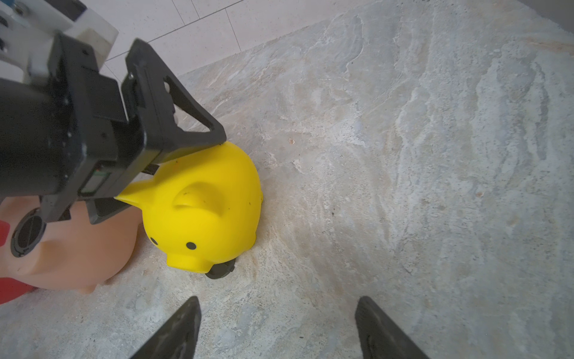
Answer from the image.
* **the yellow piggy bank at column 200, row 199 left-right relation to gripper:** left
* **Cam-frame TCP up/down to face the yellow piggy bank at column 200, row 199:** up
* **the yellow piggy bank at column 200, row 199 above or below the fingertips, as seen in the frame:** above
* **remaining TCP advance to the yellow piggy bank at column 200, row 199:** 68 mm
